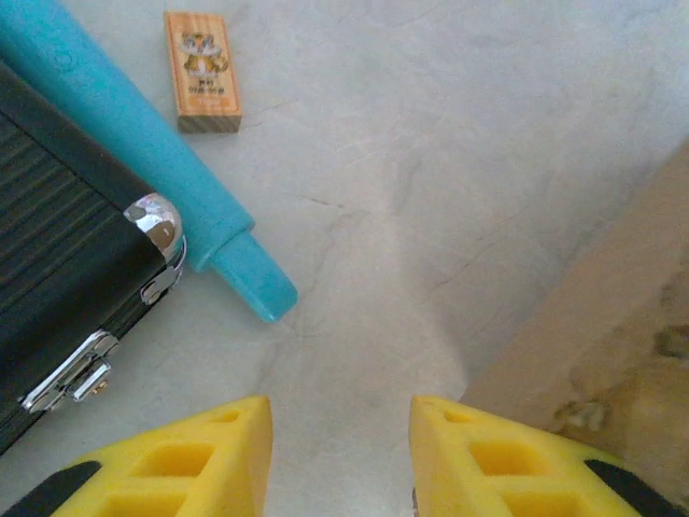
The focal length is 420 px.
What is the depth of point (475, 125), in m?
0.270
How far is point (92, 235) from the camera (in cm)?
11.3
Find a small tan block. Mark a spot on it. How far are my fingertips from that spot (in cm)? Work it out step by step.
Where the fingertips would meet: pixel (342, 419), depth ≈ 9.3 cm
Small tan block: pixel (207, 97), depth ≈ 19.6 cm
Ahead = object depth - fingertip depth = 19.6 - 9.3 = 10.3 cm
Right of the fingertips ≈ -6.2 cm
Down from the fingertips ≈ -11.1 cm
Distance = √(ahead² + right² + down²) = √(10.3² + (-6.2)² + (-11.1)²) = 16.4 cm
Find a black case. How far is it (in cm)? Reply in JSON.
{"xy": [92, 242], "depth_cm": 11.2}
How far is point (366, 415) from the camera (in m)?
0.188
